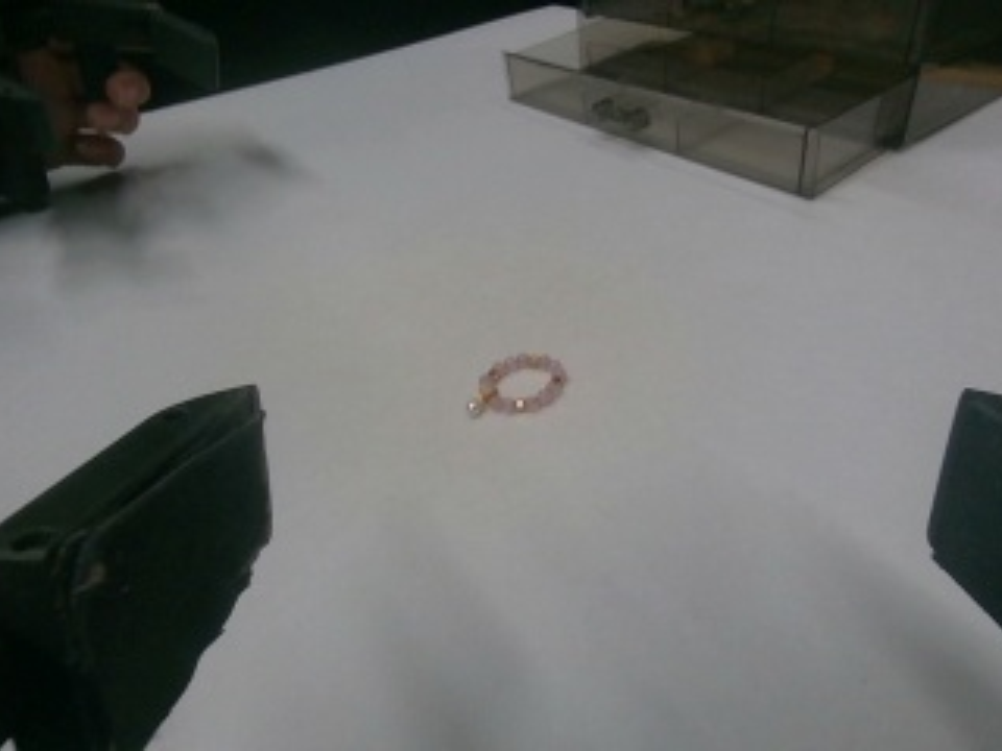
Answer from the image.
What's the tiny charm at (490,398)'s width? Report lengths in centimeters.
The tiny charm at (490,398): about 2.7 centimeters.

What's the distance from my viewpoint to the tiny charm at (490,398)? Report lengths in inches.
About 8.5 inches from the camera.

